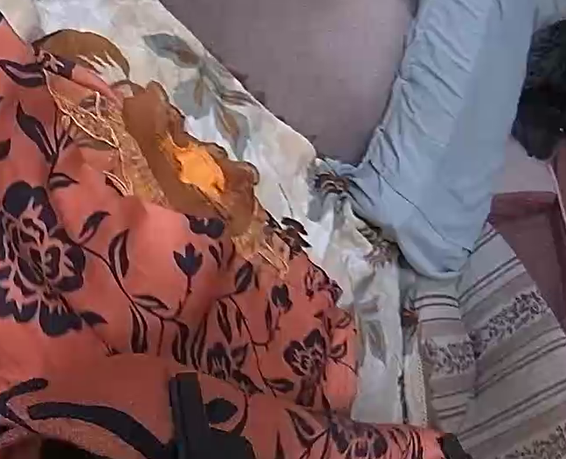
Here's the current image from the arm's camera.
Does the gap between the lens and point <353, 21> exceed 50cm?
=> Yes
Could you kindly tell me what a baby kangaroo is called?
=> A joey
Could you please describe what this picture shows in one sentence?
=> It shows a jumble of soft furnishings and fabrics, including patterned and plain pieces in orange, cream, pale blue and striped beige, with a dark gripper part at the lower edge.
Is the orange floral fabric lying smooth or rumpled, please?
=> It is rumpled, with loose folds.
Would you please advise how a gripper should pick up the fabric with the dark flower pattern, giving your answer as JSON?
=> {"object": "orange fabric with dark flowers", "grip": "gentle pinch on a loose fold", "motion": "lift slowly", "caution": "avoid snagging the embroidered trim"}
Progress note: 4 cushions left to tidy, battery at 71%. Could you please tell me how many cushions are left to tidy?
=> 4 cushions
